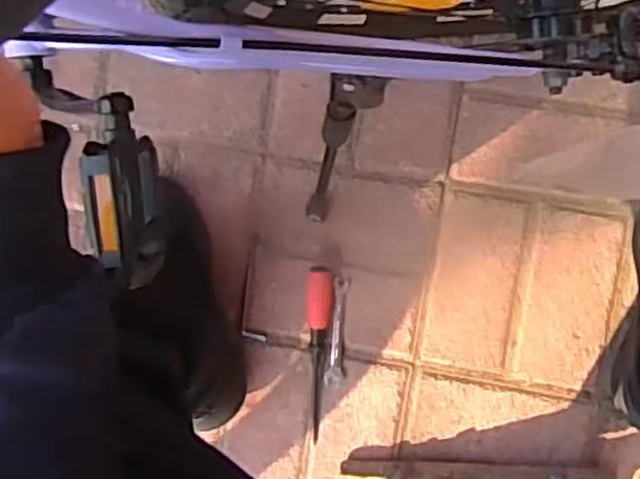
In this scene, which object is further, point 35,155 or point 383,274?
point 383,274

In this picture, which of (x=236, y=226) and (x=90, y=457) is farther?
(x=236, y=226)

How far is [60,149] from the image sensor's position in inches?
11.98

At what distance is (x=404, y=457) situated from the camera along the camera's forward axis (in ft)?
2.73

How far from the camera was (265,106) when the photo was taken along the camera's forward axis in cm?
84.5

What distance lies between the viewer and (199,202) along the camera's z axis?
86.5 cm

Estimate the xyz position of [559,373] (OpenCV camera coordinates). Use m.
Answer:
(0.257, 0.144, 0.819)

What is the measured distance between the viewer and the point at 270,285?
0.85 m

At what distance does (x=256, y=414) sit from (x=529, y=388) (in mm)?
300

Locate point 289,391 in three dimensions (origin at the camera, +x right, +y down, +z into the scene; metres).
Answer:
(-0.034, 0.170, 0.850)

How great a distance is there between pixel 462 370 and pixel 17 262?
63.1 cm

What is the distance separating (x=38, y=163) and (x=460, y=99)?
0.60m

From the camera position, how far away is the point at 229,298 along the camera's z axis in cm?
85.5

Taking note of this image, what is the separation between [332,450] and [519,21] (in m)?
0.51

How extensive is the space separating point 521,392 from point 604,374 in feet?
0.29

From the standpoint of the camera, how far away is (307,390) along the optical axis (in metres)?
0.85

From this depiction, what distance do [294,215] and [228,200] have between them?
7.9 centimetres

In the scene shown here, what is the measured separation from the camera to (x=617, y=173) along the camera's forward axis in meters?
0.41

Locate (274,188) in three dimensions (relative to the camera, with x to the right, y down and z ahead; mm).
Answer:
(-51, -57, 846)

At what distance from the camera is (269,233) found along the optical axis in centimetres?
85.4

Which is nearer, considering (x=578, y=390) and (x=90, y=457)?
(x=90, y=457)
